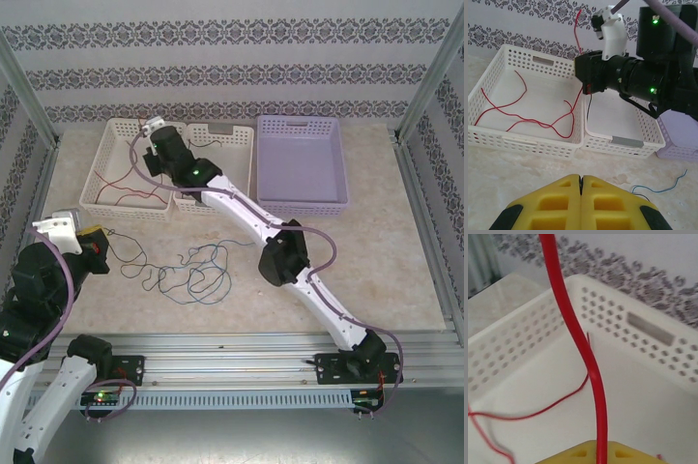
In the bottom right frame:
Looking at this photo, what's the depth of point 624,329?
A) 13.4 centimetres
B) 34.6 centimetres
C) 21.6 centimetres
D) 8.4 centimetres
B)
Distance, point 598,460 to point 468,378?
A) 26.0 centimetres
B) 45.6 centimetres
A)
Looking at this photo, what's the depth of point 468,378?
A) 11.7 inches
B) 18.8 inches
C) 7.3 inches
A)
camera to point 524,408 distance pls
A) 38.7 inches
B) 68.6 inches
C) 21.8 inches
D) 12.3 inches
D)
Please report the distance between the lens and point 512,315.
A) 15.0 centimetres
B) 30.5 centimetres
B)
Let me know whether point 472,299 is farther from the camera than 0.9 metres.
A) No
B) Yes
A)
